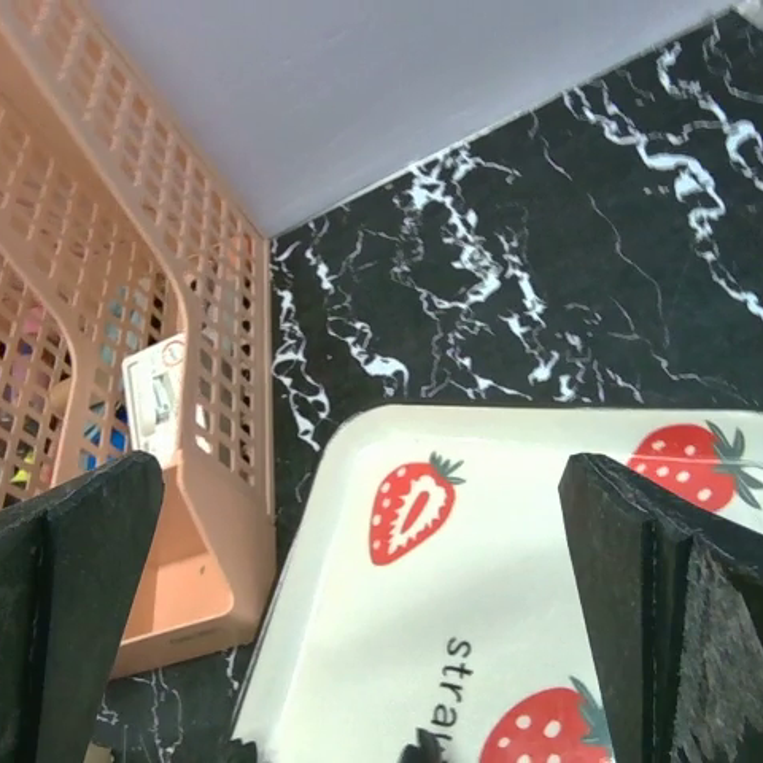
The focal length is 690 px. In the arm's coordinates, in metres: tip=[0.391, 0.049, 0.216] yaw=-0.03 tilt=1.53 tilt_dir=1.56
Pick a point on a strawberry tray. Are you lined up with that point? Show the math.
Strawberry tray: pixel (426, 636)
Going straight down, the gripper lands at: (555, 682)
Offset right in the picture ≈ -0.057 m
Offset up in the picture ≈ 0.027 m
Picture right, in the arm's axes = (cos(yaw), sin(yaw)) = (cos(-0.03), sin(-0.03)) = (1.000, -0.030)
Picture up, in the arm's axes = (-sin(yaw), cos(yaw)) = (0.030, 1.000)
Move = offset right × picture right + offset up × picture up = -0.057 × (1.000, -0.030) + 0.027 × (0.030, 1.000) = (-0.056, 0.029) m
New position = tip + move = (0.391, 0.049) + (-0.056, 0.029) = (0.335, 0.078) m
Length of the move = √((-0.056)² + 0.029²) = 0.063 m
Lined up (within 0.02 m)? 0.063 ≥ 0.02, so no
